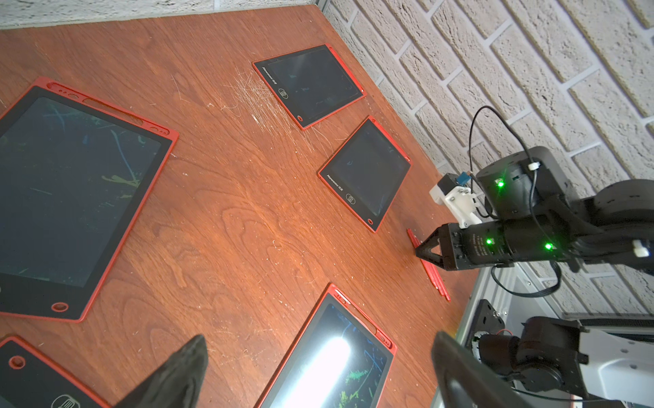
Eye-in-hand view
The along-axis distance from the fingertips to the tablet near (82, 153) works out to 19cm.
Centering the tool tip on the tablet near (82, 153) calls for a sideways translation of 27cm left.
